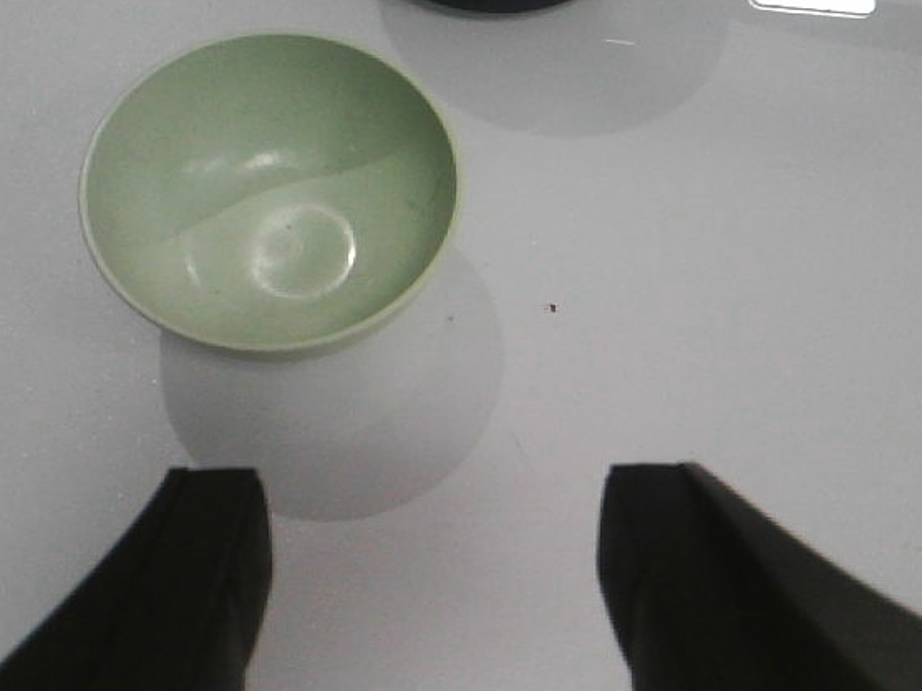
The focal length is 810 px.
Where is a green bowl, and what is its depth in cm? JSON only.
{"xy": [267, 198], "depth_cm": 36.1}
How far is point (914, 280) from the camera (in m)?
0.36
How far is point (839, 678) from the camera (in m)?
0.07
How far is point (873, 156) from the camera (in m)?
0.39
